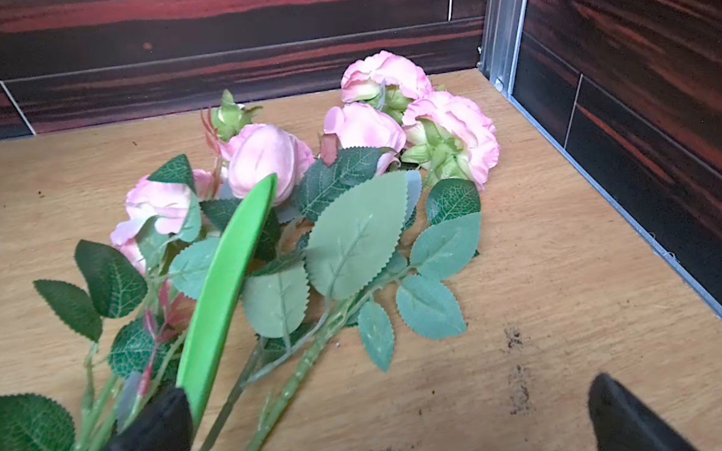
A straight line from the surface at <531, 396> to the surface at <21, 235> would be 348 mm long.
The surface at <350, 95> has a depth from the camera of 321 mm.
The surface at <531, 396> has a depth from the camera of 205 mm.
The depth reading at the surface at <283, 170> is 229 mm.
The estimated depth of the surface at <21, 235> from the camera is 310 mm.
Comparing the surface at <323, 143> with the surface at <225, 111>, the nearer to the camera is the surface at <323, 143>.
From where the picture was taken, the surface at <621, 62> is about 319 mm away.
